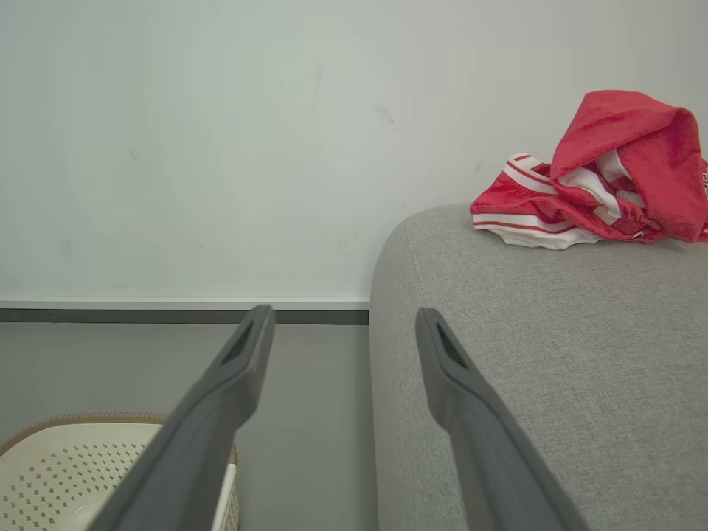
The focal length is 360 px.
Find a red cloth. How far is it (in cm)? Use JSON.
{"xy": [620, 189], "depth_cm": 32.2}
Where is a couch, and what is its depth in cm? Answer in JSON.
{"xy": [643, 345], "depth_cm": 24.0}
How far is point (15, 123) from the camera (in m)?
0.579
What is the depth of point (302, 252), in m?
0.715
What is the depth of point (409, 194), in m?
0.643
